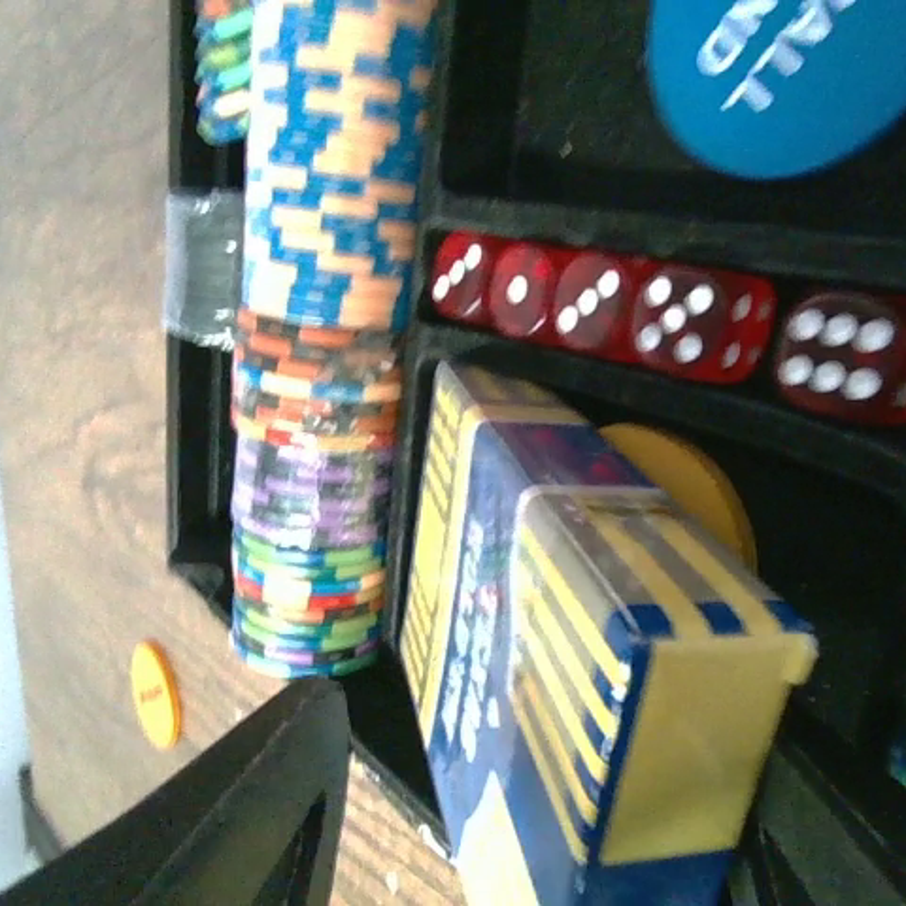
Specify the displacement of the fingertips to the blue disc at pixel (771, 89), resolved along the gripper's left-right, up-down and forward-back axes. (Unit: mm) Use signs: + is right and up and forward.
[34, 74, 47]

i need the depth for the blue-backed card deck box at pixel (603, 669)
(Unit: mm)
71

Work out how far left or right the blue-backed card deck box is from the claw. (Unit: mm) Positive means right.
7

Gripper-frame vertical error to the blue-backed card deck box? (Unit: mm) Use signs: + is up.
22

